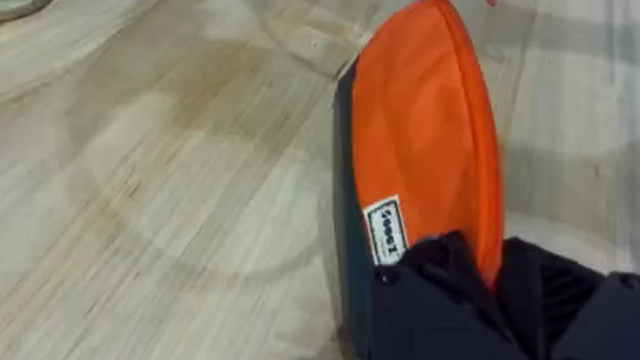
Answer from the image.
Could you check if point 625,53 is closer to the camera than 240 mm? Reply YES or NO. NO
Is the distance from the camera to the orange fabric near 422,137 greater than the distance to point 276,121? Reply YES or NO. NO
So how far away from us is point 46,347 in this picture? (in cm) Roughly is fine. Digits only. 21
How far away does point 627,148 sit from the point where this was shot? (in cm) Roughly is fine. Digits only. 39
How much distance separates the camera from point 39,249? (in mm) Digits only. 238
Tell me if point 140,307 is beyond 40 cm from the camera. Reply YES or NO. NO
